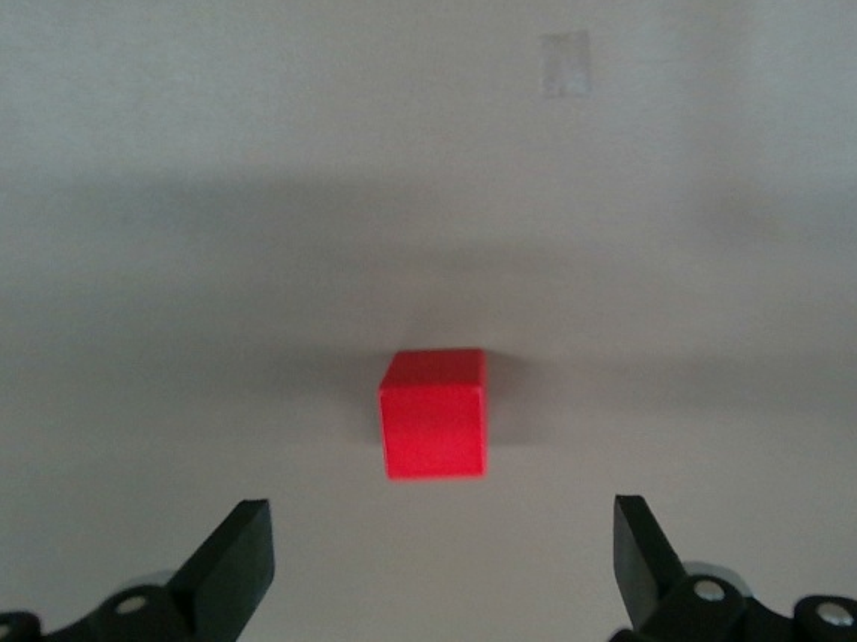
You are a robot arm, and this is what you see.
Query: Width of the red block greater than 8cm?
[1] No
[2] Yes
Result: [1]
